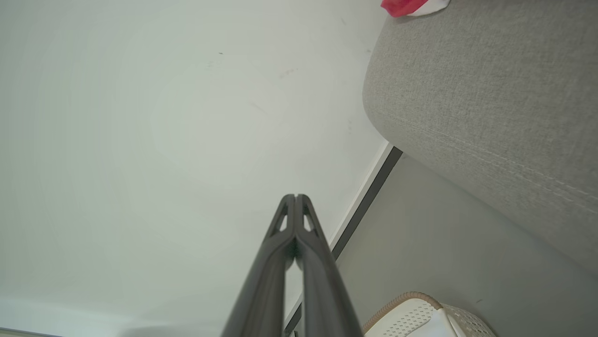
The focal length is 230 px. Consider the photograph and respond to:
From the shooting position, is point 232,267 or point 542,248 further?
point 232,267

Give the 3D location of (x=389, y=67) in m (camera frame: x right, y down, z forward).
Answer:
(0.127, -0.161, 0.301)

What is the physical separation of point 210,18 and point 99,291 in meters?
0.985

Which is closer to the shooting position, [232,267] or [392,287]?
[392,287]

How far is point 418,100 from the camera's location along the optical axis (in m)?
0.245

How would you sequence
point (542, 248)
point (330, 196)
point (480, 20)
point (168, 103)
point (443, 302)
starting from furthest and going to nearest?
point (330, 196) > point (168, 103) > point (443, 302) > point (542, 248) > point (480, 20)

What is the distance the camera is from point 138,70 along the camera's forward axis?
53.0 cm

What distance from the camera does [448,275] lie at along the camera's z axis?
0.493 meters

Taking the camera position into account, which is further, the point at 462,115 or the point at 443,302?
the point at 443,302

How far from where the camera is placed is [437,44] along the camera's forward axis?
8.54 inches

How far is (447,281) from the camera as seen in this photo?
1.606ft

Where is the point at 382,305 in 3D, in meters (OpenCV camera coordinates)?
(0.248, 0.337, 0.640)

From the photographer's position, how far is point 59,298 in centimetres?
80.2

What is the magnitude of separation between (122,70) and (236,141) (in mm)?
306

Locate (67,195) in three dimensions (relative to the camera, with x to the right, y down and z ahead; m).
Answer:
(-0.659, 0.023, 0.638)

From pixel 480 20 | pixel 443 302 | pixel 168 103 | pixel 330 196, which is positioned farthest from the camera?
pixel 330 196

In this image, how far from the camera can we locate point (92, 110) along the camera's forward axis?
0.552m

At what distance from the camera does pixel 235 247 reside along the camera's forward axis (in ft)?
2.653

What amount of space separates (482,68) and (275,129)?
0.517 m

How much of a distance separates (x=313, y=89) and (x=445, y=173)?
0.443 m

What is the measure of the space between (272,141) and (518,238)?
58.4 cm

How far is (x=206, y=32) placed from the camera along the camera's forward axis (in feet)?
1.693

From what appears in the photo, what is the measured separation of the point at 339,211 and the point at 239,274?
449 millimetres
